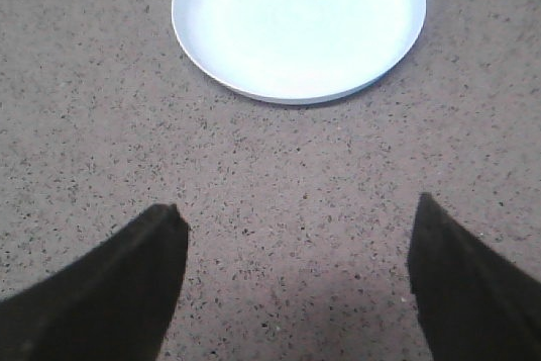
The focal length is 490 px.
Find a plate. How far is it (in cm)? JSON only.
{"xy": [298, 7], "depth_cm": 38.3}
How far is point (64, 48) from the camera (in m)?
0.370
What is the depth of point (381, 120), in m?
0.325
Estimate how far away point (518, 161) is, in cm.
30.4
